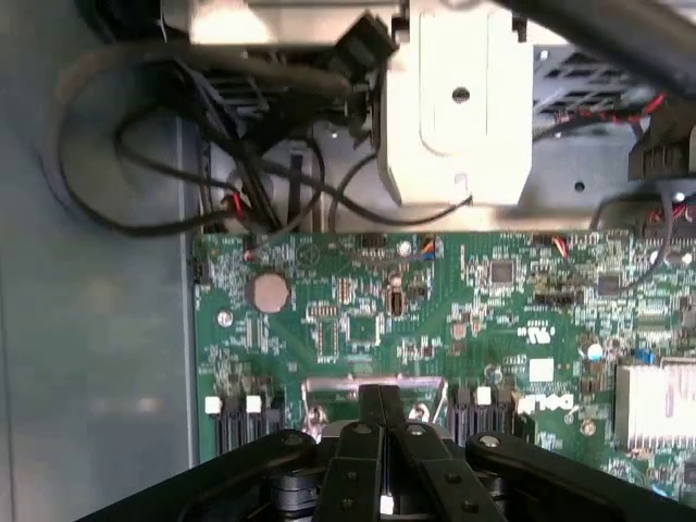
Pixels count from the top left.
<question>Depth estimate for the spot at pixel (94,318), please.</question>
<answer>0.136 m</answer>
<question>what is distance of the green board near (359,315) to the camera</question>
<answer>0.227 m</answer>
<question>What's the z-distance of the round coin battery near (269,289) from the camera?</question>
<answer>0.220 m</answer>
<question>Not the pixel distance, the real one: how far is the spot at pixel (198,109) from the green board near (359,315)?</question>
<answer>0.125 m</answer>
